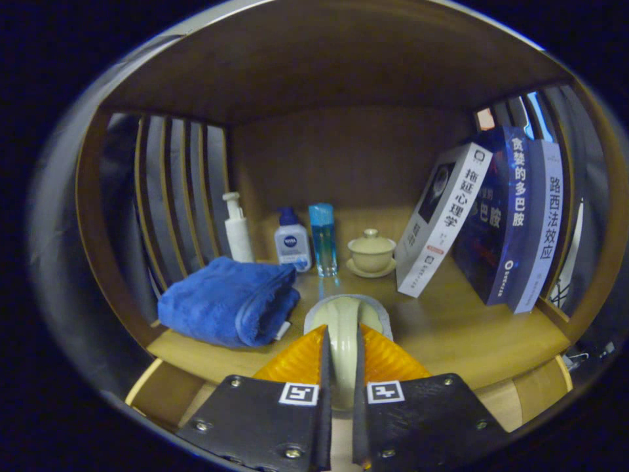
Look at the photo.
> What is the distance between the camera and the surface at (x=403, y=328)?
about 21.0 centimeters
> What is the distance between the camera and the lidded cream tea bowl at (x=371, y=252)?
about 31.4 centimeters
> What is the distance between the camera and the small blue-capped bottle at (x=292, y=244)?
about 38.0 centimeters
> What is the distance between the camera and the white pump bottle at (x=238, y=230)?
about 37.3 centimeters
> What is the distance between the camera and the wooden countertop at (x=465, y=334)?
about 17.1 centimeters
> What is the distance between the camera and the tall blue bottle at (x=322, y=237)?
about 34.8 centimeters
